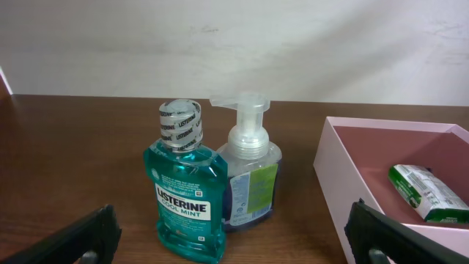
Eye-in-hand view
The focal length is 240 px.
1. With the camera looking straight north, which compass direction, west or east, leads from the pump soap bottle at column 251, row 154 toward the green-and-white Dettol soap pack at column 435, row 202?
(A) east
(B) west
A
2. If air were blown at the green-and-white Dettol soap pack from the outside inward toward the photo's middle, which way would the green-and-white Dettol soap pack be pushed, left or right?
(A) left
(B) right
A
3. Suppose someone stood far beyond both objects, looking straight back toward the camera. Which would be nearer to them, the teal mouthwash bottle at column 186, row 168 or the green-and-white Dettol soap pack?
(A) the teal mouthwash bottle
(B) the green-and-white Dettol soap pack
B
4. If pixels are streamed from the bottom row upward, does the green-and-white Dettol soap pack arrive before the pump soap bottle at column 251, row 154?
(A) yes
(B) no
A
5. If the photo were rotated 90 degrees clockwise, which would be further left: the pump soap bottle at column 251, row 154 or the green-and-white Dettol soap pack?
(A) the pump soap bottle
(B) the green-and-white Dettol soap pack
B
